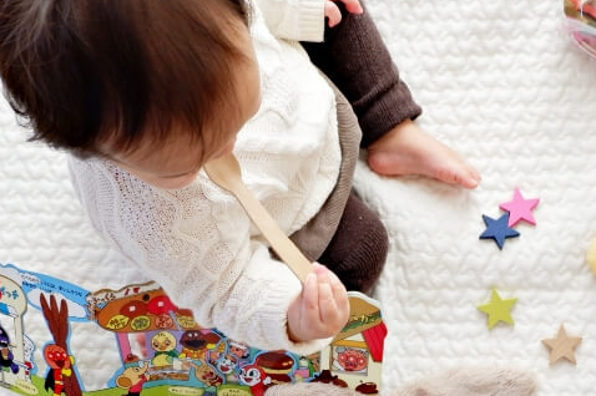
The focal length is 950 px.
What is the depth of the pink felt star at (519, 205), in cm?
102.8
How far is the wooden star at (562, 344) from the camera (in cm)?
101.1
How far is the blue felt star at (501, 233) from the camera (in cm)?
102.4
